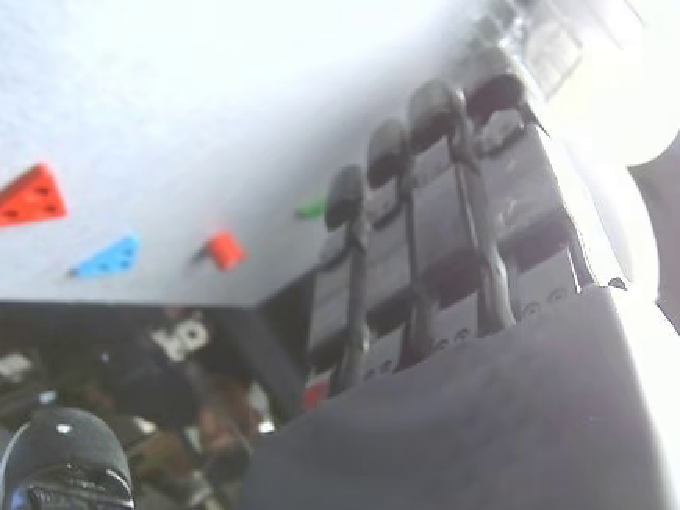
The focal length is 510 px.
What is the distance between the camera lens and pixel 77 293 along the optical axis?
1.507 feet

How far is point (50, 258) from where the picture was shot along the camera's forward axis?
1.252 ft

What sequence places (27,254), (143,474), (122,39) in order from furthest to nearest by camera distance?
(143,474) > (27,254) > (122,39)

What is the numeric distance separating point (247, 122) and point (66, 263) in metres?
0.17

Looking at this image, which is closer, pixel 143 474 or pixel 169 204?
pixel 169 204

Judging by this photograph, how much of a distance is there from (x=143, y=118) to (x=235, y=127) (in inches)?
3.09

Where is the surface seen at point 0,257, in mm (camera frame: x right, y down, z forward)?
(-215, 2, 342)

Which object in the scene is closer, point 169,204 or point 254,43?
point 254,43

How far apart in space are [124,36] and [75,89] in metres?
0.04

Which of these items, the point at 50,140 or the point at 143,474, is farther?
the point at 143,474

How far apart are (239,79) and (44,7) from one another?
0.13 m

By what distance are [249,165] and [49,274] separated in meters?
0.17

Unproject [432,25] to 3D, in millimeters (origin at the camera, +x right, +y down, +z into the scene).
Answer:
(75, -184, 421)

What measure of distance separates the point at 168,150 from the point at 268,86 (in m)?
0.08

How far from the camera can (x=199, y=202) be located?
1.471ft

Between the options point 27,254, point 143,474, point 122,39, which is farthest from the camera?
point 143,474

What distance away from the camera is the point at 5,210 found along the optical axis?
0.29 m

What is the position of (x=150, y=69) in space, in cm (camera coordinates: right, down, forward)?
(-9.7, -9.5, 27.8)

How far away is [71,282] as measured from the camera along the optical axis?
1.415ft

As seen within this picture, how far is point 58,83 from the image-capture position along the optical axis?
0.818 feet

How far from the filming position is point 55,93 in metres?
0.25

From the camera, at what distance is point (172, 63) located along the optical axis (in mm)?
283

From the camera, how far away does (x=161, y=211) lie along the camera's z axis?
421 millimetres
